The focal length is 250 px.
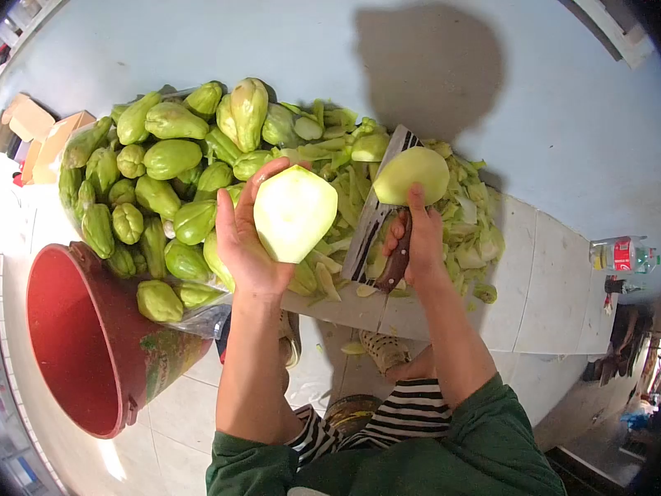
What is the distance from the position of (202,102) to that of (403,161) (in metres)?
0.379

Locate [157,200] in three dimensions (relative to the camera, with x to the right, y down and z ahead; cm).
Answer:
(-32.5, -9.0, 38.9)

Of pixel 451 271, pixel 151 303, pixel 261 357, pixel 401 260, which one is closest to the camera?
pixel 261 357

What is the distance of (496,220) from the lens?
528mm

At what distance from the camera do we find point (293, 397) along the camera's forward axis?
31.09 inches

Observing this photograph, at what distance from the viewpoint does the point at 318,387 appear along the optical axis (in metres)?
0.796

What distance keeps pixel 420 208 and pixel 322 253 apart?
227mm

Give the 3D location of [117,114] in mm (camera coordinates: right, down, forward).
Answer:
(-459, -291, 342)

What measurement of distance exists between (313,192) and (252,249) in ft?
0.266

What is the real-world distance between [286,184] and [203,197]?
300 mm

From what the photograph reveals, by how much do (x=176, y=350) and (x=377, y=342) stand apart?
583 mm

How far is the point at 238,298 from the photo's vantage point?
24.5 cm

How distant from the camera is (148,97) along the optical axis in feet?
1.088

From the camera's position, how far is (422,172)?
0.969 ft

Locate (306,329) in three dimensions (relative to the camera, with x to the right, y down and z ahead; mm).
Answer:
(-78, 275, 818)

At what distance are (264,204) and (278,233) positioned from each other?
3.5cm

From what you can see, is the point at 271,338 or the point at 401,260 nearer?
the point at 271,338

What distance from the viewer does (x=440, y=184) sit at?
30.8 centimetres

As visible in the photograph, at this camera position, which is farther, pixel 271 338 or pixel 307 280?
pixel 307 280

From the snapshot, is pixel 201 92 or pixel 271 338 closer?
pixel 271 338

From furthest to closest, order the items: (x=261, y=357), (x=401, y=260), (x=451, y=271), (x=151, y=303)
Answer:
(x=451, y=271)
(x=151, y=303)
(x=401, y=260)
(x=261, y=357)

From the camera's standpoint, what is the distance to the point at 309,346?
2.653 ft

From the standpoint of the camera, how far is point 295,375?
805mm
